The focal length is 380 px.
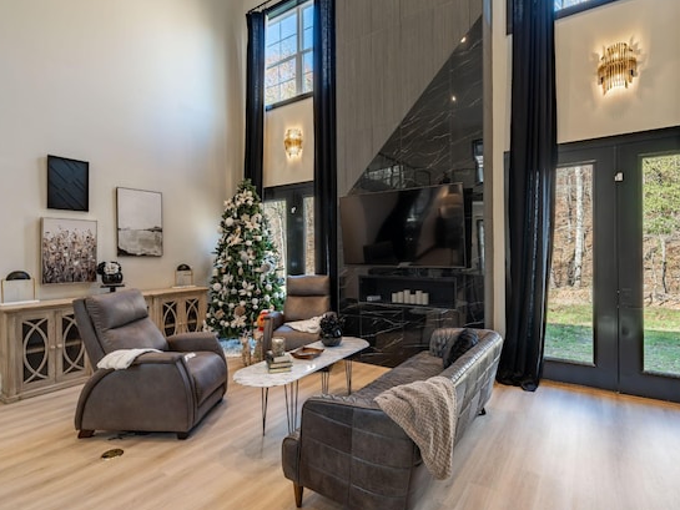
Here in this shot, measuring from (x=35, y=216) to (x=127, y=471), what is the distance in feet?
11.1

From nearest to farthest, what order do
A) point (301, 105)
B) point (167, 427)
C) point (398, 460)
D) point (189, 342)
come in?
1. point (398, 460)
2. point (167, 427)
3. point (189, 342)
4. point (301, 105)

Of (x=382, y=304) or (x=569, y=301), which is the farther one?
(x=382, y=304)

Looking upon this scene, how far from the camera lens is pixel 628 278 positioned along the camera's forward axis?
3.61 m

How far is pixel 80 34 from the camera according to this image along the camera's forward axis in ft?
15.7

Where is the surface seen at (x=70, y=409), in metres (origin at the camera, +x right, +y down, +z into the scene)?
(-2.49, 1.43, 3.55)

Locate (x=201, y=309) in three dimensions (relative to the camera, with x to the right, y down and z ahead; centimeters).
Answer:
(-206, 82, 569)

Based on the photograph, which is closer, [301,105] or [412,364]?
[412,364]

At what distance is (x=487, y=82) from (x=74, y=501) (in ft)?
16.5

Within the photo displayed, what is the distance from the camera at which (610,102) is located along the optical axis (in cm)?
364

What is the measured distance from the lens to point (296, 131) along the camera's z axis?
613 cm

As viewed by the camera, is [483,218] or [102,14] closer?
[483,218]

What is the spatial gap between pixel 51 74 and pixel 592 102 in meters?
5.96

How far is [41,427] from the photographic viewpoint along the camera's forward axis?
319 cm

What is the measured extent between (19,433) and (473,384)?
3.54 m

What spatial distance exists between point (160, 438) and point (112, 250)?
10.1 ft

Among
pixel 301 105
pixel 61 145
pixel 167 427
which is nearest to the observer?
pixel 167 427

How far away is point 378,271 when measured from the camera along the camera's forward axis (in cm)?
495

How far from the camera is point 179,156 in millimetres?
5924

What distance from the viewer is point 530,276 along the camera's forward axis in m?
3.91

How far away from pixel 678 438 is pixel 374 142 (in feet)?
13.4

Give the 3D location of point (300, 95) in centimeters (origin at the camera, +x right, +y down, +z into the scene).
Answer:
(-63, -255, 609)

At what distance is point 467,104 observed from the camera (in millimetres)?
4237
